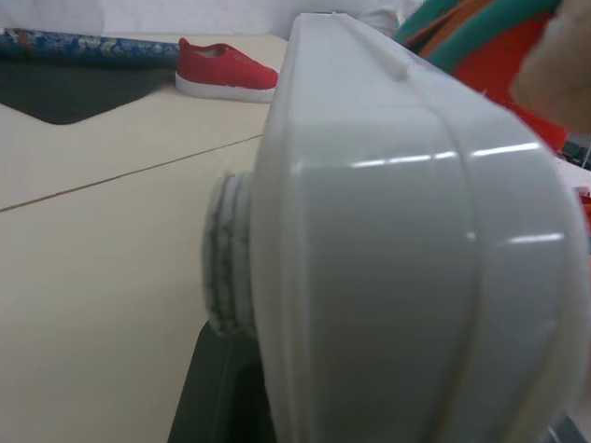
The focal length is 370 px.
> Now determine: the spot at (453, 145) or the spot at (53, 132), which is farther from the camera?
The spot at (53, 132) is further.
> Estimate the real-world distance between the white box near (406, 251) and the spot at (4, 111).
My estimate is 393 mm.
> Which is closer: the white box near (406, 251), the spot at (26, 117)?
Closer: the white box near (406, 251)
> In the actual world, the spot at (53, 132) is how far from the spot at (453, 145)?
approx 351 mm
> Which object has the greater depth, the spot at (4, 111) or the spot at (397, 195)?
The spot at (4, 111), it's more distant.
> What's the spatial distance between the spot at (397, 195) and the spot at (26, 117)?
Estimated: 379 mm.
> If you measured straight from the spot at (569, 258) to the spot at (439, 432) with a ruler, what would you get?
approx 30 mm
